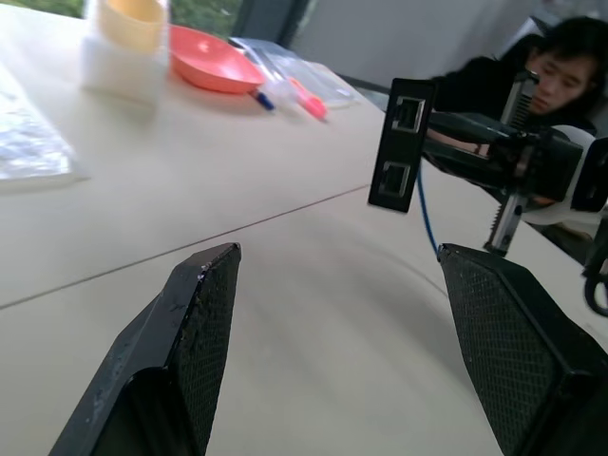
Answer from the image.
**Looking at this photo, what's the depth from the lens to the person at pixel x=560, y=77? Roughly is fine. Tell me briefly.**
Approximately 882 mm.

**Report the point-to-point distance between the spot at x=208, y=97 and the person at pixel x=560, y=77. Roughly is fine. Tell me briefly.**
Roughly 847 mm.

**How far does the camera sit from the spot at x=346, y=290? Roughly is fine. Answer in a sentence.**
It's roughly 323 mm from the lens.

